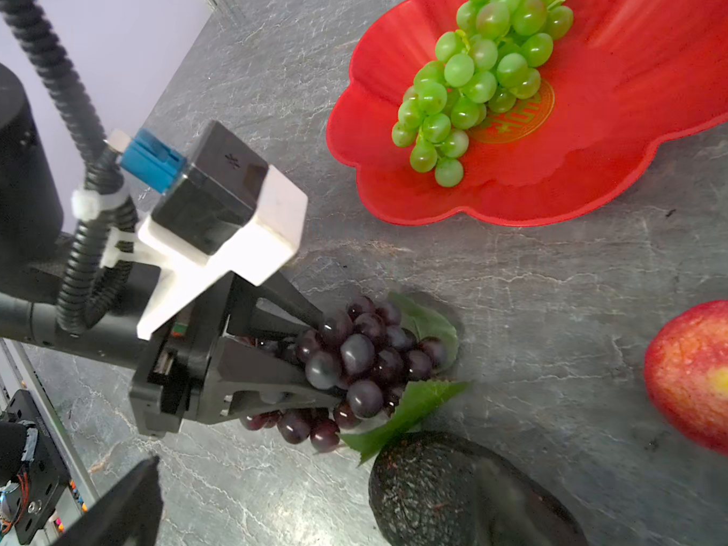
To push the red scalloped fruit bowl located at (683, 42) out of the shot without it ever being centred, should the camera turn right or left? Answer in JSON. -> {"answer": "left"}
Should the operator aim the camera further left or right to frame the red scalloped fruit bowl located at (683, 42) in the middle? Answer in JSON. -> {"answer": "right"}
